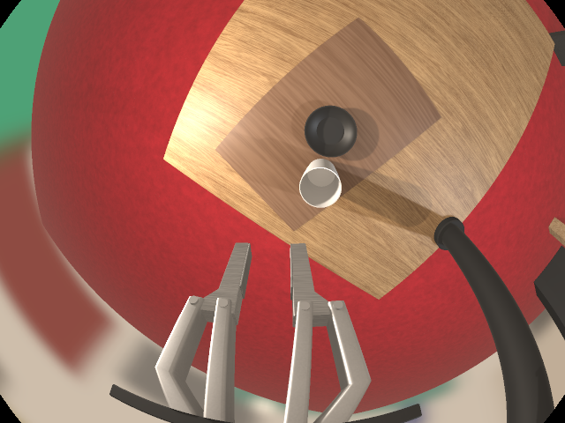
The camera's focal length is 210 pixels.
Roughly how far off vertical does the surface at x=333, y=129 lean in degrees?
90

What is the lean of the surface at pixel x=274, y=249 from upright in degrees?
90

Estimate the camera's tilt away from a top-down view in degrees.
27

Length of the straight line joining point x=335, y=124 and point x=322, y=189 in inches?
5

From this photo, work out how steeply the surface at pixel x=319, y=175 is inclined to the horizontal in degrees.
0

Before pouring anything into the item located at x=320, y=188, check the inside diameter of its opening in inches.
3

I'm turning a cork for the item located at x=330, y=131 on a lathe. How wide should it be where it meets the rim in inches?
4

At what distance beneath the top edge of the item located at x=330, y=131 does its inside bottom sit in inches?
1

